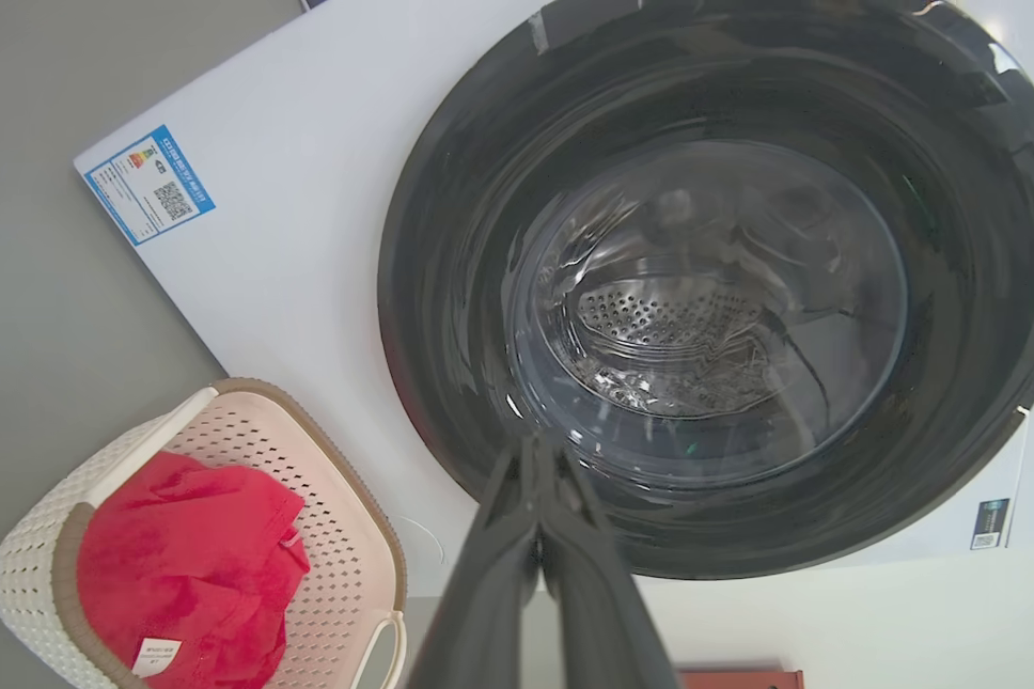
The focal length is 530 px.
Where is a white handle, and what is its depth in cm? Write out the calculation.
Location: (173, 423)
Edge pixels: (86, 503), (211, 387)
Apparent size = sqrt((211 - 86)^2 + (503 - 387)^2) = 171 px
True size ≈ 10.8 cm
Distance = focal length * true size / apparent size = 530 * 10.8 / 171 = 33.5 cm
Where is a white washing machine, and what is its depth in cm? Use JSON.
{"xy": [381, 201], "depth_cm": 39.2}
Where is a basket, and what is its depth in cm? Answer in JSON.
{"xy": [239, 425], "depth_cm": 46.9}
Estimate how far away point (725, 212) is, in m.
0.42
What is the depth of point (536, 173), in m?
0.38
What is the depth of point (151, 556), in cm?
37.5
